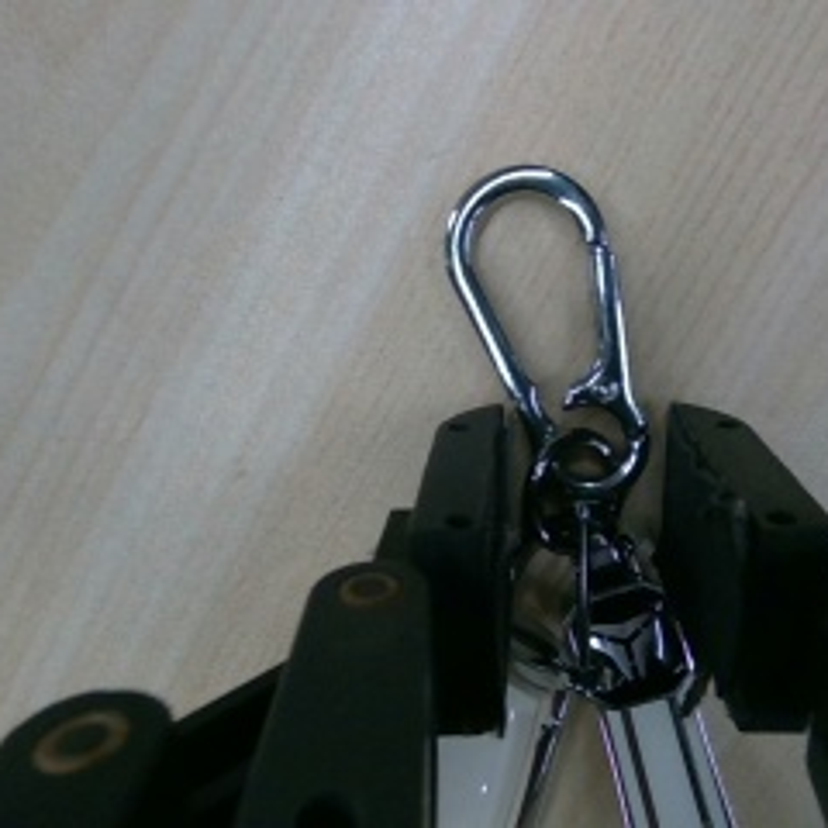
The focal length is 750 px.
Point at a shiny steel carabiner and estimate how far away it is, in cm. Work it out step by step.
Position in the image: (602, 391)
Edge pixels: (496, 363), (620, 302)
Span in pixels = sqrt((620 - 496)^2 + (363 - 302)^2) = 138 px
Real span ≈ 1.9 cm
Depth = focal length * real span / span in pixels = 750 * 1.9 / 138 = 10.3 cm
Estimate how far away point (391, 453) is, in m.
0.111
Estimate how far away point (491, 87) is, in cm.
10.2
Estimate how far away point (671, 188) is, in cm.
10.4
